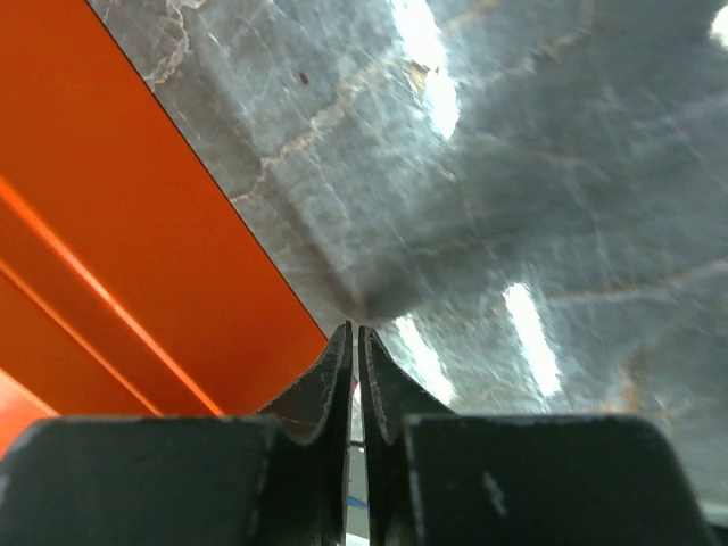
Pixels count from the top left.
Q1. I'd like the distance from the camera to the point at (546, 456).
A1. It's roughly 0.031 m from the lens.

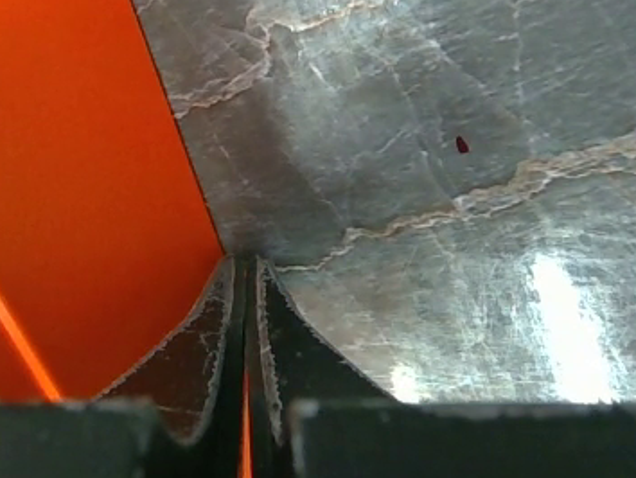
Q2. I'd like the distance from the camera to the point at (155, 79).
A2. It's roughly 0.128 m from the lens.

